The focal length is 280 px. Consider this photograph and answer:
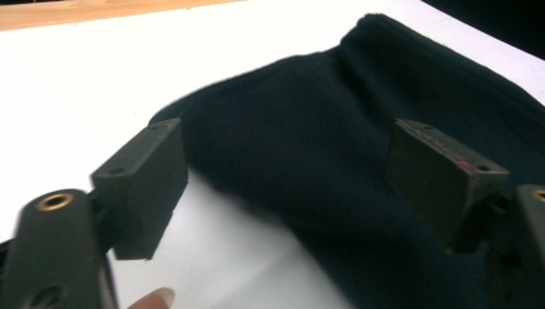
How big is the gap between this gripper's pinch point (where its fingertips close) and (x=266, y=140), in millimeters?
66

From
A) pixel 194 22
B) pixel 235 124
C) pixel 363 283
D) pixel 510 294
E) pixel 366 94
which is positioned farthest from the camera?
pixel 194 22

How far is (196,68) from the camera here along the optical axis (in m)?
0.26

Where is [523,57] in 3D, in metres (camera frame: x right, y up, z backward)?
(0.374, 0.145, -0.413)

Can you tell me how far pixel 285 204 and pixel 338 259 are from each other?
4.0 centimetres

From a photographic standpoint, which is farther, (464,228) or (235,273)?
(235,273)

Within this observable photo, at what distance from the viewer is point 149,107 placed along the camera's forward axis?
0.21 m

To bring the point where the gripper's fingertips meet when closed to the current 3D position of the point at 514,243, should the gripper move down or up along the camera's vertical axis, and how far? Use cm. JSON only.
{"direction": "down", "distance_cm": 2.6}

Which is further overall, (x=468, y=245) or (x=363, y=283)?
(x=363, y=283)

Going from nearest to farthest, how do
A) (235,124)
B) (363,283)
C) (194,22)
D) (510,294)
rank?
1. (510,294)
2. (363,283)
3. (235,124)
4. (194,22)

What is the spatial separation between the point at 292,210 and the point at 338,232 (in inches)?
1.09

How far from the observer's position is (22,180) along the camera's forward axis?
0.518 ft

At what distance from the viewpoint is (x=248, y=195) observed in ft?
0.54

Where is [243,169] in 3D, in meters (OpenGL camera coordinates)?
(-0.017, -0.008, -0.162)

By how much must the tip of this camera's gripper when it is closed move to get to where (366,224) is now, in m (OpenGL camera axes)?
(0.045, -0.041, -0.039)

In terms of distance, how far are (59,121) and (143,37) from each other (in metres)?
0.13

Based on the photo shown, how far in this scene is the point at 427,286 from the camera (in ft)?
0.42

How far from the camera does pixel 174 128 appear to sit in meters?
0.10

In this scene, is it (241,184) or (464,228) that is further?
(241,184)

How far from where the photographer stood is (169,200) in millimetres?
92

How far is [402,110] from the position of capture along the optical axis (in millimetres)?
222

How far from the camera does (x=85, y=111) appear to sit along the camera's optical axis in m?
0.20

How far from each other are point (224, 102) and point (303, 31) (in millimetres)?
212

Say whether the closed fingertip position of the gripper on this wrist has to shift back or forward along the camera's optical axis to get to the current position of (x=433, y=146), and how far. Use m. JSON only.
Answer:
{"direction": "back", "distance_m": 0.021}

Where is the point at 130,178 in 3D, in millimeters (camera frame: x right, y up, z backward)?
(-36, -6, -71)

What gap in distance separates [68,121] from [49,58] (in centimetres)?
8.6

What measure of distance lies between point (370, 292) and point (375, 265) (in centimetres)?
1.4
